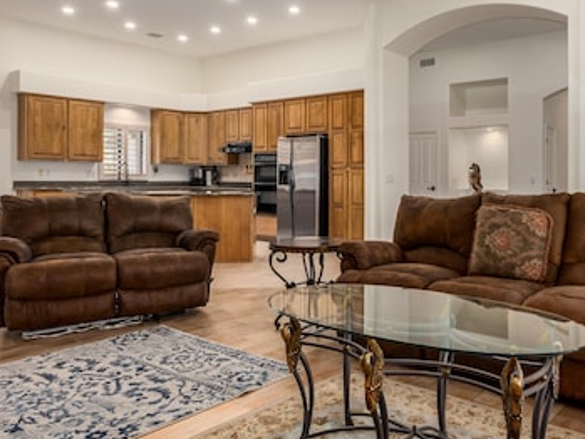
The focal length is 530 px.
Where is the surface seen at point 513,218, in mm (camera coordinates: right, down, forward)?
(1425, -4, 3227)

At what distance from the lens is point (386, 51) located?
22.1 ft

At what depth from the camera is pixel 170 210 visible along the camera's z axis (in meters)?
4.88

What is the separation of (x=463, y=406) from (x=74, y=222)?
337 centimetres

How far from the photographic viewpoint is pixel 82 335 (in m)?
4.01

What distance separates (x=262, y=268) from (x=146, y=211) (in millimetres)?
1992

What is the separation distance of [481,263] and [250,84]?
682 cm

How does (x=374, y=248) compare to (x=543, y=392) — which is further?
(x=374, y=248)

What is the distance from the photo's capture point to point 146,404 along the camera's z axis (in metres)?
2.80

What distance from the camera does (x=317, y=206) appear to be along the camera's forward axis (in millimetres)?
7893

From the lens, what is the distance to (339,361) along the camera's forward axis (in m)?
3.37

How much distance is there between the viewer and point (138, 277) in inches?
164

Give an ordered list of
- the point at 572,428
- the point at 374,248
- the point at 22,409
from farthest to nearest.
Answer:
the point at 374,248
the point at 22,409
the point at 572,428

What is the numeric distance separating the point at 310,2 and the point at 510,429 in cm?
641

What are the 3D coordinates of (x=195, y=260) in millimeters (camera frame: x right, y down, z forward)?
(-745, 313, 4391)

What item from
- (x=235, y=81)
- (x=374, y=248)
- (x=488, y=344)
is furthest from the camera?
(x=235, y=81)

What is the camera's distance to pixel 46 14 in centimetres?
794

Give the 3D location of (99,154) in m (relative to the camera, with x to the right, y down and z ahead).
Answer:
(-3.06, -1.08, 9.01)

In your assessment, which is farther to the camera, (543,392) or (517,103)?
(517,103)

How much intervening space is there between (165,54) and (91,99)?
1988 mm

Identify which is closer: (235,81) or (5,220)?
(5,220)

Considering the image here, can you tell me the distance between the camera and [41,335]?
4.01 meters

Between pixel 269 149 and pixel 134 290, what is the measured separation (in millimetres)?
4968
